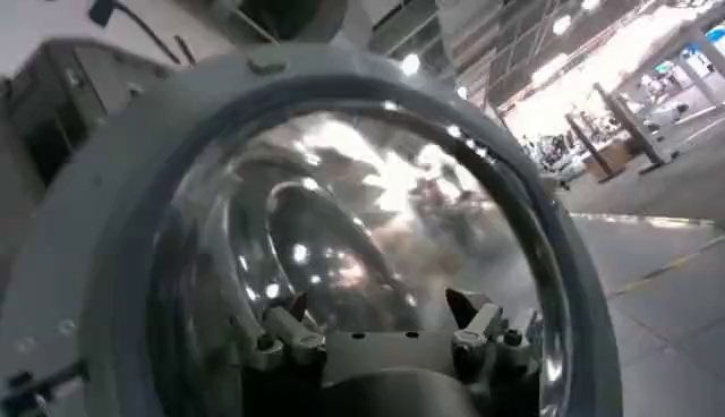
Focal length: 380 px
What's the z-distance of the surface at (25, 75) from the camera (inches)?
17.8in from the camera.
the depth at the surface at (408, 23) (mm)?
I'd say 5896mm.
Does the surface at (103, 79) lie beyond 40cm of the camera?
yep
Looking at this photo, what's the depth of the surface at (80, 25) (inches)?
Somewhere near 74.3in.
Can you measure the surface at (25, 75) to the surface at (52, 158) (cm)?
Looks like 10.7cm.
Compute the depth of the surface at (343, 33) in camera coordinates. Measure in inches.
Looks like 199.0in.
